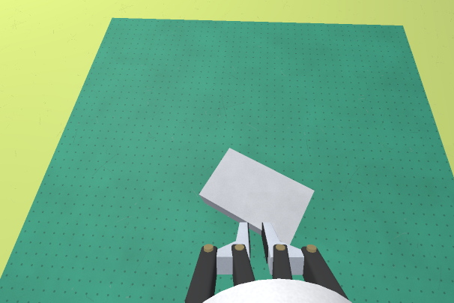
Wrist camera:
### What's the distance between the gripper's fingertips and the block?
0.055 m

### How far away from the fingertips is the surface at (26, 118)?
0.315 m

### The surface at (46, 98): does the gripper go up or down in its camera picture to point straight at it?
Up

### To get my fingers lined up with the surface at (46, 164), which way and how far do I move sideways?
0.225 m to the left

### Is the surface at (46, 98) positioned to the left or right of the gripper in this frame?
Left

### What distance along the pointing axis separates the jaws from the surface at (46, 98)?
0.164 m

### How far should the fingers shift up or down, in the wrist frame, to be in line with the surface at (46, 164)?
0.019 m up

